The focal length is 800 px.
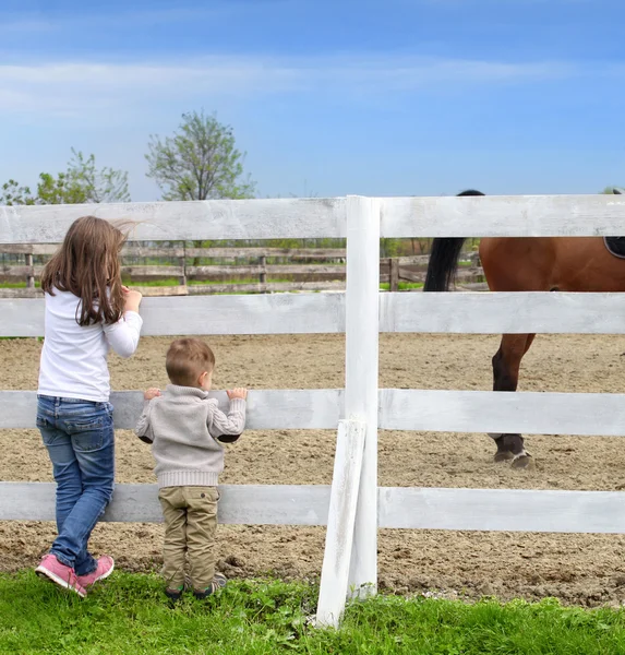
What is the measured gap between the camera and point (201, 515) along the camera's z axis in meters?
3.21

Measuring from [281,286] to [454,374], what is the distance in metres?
9.01

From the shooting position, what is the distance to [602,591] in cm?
350

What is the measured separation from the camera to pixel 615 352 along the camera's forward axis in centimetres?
1145

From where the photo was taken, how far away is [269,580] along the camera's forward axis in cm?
349

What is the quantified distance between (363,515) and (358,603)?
1.13ft

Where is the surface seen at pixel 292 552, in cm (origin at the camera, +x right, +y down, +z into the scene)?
(-10, 113, 399)

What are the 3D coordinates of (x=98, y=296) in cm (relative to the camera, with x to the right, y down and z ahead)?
(-84, -12, 315)

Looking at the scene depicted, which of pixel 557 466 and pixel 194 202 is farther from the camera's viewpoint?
pixel 557 466

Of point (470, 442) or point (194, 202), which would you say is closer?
point (194, 202)

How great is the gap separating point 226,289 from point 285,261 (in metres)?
11.4

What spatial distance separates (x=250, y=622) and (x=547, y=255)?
468 cm

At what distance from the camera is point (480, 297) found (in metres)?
3.34

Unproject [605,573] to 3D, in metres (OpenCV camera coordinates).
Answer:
(1.37, 1.15, 3.74)

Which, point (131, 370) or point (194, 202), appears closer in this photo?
point (194, 202)

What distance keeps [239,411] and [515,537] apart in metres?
1.88

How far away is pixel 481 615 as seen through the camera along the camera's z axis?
3051mm

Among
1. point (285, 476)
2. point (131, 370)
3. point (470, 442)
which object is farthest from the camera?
point (131, 370)

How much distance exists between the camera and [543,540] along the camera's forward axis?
13.9 feet

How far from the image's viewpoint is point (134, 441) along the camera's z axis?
6.50 m

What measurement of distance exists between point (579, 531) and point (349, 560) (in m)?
1.01

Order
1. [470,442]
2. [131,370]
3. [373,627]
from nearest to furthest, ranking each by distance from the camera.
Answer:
[373,627] < [470,442] < [131,370]

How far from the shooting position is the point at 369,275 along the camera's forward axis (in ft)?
10.7
